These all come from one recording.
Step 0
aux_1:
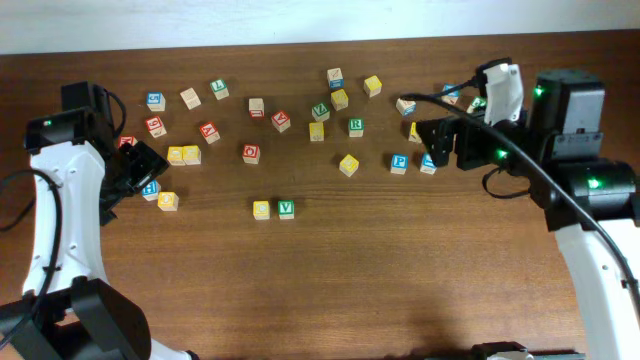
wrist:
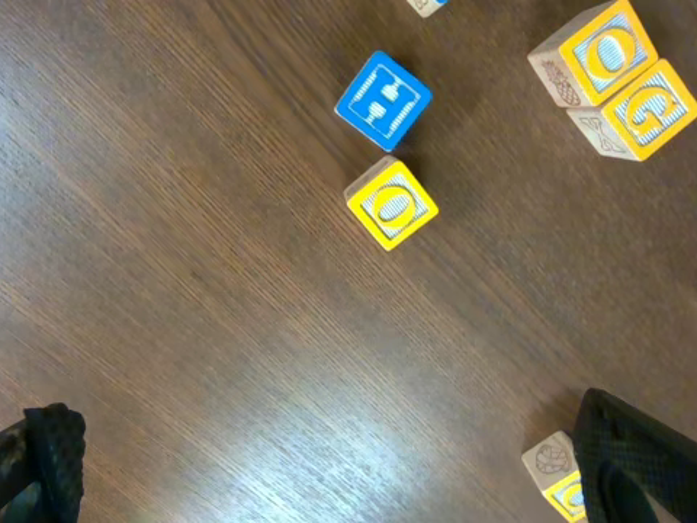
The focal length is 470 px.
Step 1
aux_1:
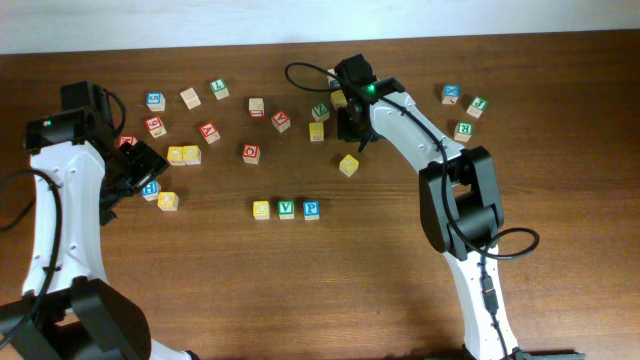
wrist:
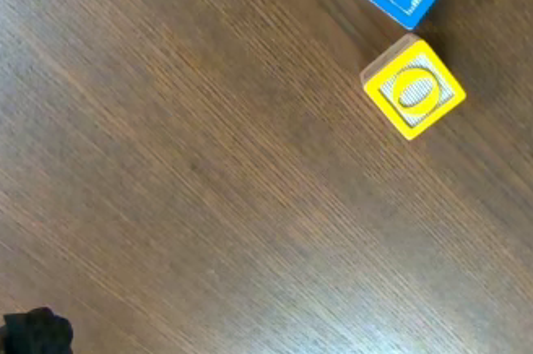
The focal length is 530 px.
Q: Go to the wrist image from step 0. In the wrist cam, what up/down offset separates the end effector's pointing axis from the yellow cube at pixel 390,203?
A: Up by 3 millimetres
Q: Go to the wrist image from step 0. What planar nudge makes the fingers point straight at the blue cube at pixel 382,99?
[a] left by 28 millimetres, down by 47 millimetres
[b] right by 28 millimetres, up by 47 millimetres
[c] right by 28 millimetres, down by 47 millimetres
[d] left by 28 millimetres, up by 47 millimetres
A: b
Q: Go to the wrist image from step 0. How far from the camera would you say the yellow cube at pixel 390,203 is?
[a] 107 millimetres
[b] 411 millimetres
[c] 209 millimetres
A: c
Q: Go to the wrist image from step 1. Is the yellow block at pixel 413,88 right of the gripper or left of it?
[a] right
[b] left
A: a
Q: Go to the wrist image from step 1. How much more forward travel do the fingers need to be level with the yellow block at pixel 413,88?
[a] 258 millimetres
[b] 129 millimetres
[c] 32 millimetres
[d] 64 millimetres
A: b
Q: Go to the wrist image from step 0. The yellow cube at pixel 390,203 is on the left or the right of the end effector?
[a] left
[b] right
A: b
